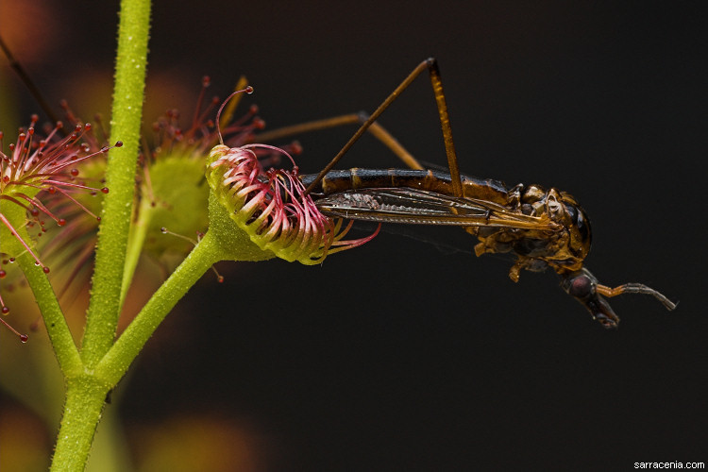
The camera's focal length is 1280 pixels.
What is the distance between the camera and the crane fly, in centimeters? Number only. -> 4.1
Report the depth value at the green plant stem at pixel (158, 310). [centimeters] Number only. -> 3.3
